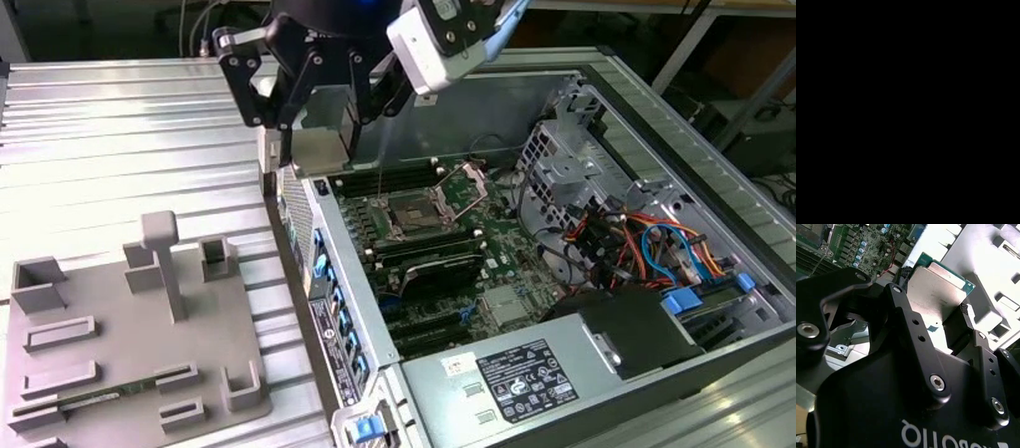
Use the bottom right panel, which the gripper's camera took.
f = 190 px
Q1. What's the camera depth reading for the point at (941, 438)? Report lengths in meters.
A1. 0.062 m.

Q2. What's the camera depth reading for the cpu at (938, 282)? Report lengths in meters.
A2. 0.139 m.

Q3. From the camera, how far is the point at (811, 270)? Report lengths in meters.
A3. 0.353 m.

